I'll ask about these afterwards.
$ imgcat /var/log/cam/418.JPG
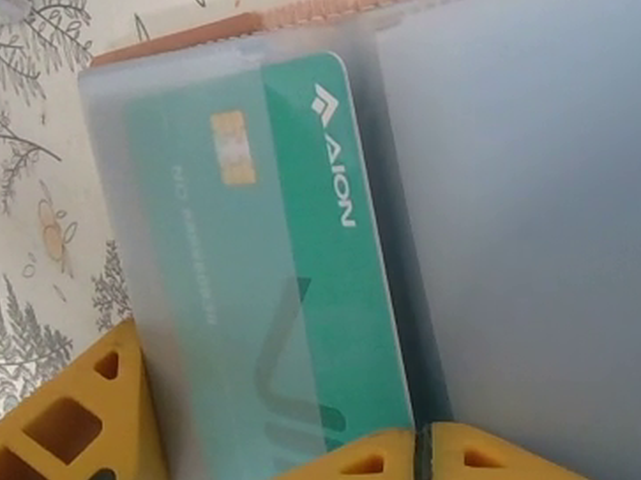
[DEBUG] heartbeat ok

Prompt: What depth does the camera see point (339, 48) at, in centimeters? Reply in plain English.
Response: Point (339, 48) has a depth from the camera of 9.3 cm.

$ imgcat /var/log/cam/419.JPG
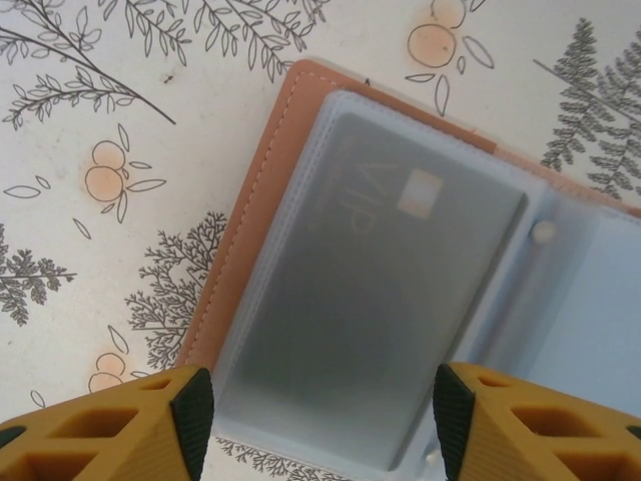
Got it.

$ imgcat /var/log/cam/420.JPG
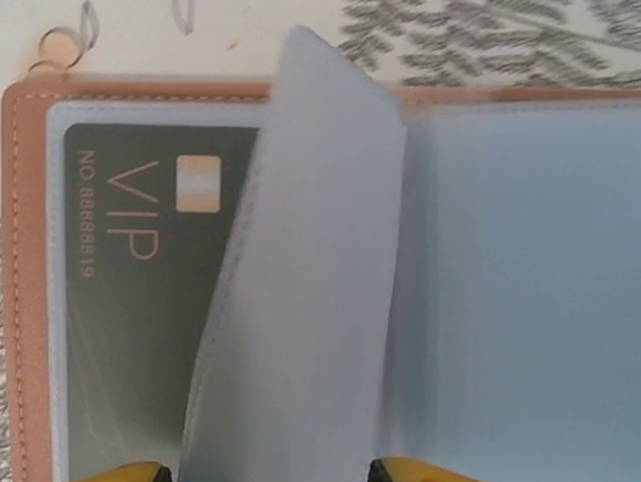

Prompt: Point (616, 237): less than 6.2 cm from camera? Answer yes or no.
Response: no

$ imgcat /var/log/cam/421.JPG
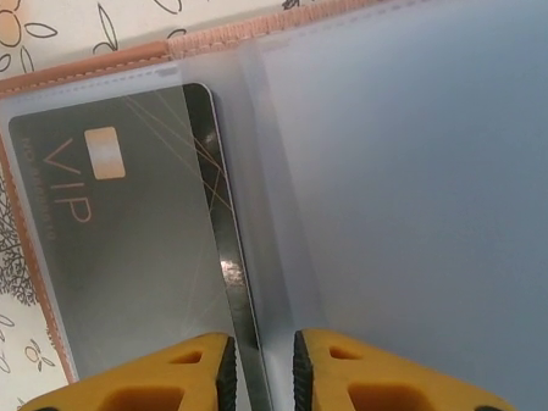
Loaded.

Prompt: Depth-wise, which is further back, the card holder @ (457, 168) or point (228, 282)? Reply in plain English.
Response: Seen from the camera, of the card holder @ (457, 168) and point (228, 282) the further one is point (228, 282).

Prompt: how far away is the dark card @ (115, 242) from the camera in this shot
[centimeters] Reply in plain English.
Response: Relative to the camera, the dark card @ (115, 242) sits at a depth of 11.5 cm.

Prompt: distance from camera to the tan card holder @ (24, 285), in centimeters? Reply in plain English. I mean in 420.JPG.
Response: Seen from the camera, the tan card holder @ (24, 285) lies at a depth of 12.9 cm.

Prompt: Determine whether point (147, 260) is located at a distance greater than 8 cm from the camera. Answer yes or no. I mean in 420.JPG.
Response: yes

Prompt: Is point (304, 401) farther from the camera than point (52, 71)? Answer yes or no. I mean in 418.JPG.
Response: no

